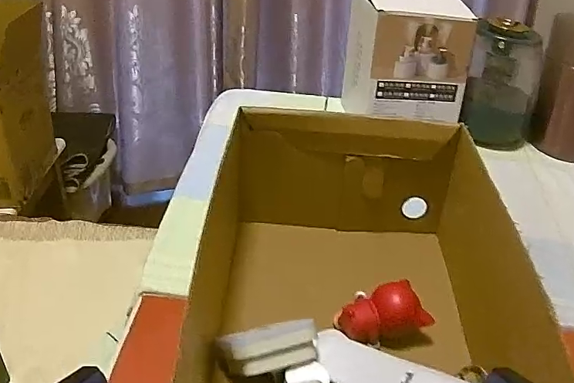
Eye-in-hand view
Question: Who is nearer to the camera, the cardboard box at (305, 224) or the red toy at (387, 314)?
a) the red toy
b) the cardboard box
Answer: a)

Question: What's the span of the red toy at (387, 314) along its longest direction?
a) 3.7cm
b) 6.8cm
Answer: b)

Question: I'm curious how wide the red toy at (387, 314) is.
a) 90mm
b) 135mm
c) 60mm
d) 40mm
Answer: d)

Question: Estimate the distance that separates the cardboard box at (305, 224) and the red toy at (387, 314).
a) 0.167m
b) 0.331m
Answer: a)

